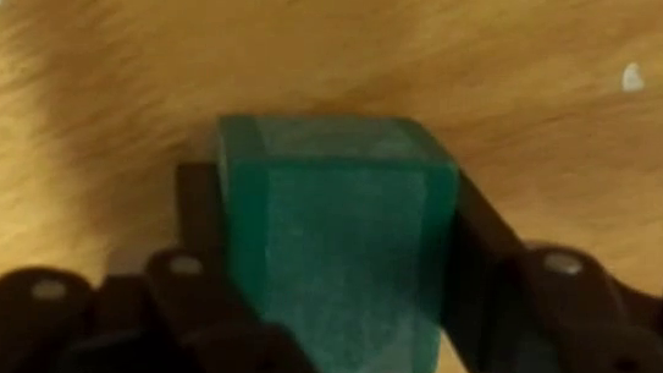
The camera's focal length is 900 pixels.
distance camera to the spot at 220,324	10.7 cm
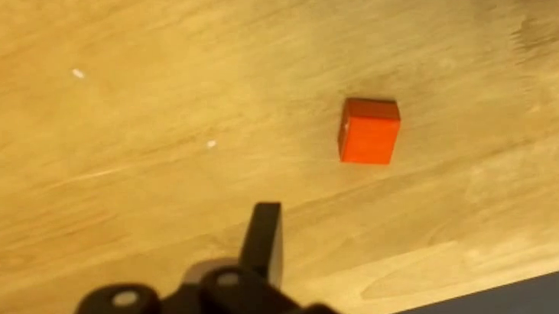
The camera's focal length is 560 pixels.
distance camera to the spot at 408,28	27.4 cm
